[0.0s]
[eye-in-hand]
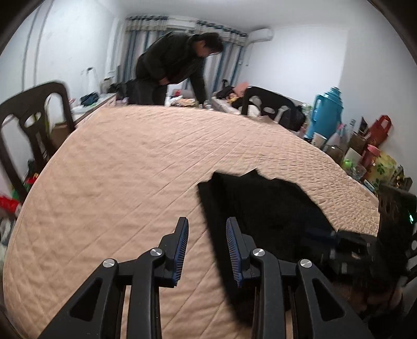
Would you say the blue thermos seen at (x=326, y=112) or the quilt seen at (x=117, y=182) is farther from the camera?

the blue thermos

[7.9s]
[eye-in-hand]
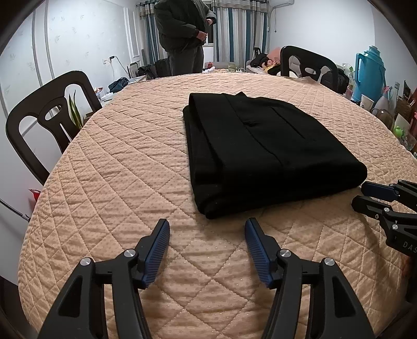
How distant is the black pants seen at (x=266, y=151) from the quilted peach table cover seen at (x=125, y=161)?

about 16.4 cm

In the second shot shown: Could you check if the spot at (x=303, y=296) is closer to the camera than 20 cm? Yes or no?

yes

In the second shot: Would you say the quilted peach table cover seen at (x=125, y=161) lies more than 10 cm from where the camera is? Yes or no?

yes

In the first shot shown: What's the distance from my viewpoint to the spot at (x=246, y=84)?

about 313.3 cm

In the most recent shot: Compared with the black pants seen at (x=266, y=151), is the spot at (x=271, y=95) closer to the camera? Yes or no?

no

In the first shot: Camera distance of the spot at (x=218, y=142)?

about 41.9 cm

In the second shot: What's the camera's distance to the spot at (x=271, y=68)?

about 228.4 cm

